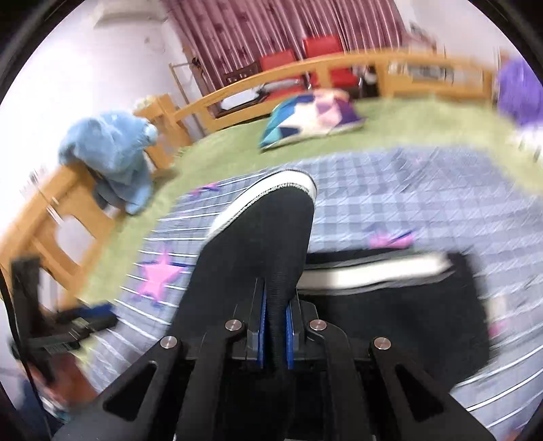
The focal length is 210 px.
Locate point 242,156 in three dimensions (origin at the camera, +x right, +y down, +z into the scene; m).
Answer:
(-0.118, -0.262, 0.709)

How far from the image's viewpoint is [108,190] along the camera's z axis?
2.230ft

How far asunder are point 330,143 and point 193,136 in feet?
3.07

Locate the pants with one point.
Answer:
(258,244)

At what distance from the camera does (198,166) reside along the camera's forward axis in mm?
815

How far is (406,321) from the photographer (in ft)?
0.56

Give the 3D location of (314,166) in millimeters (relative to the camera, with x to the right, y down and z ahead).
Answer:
(96, -159, 497)

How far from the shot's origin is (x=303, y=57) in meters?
1.50

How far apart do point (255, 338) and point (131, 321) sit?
41.3cm

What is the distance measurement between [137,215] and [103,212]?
0.573 feet

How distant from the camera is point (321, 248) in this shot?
0.32m

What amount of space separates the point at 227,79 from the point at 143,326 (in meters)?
2.40

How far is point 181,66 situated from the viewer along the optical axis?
161.9 centimetres

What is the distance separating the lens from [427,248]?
253 mm

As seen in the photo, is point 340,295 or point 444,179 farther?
point 444,179

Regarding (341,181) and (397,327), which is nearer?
(397,327)

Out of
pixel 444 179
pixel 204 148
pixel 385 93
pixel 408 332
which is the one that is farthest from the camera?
pixel 204 148

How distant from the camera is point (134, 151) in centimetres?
61.7
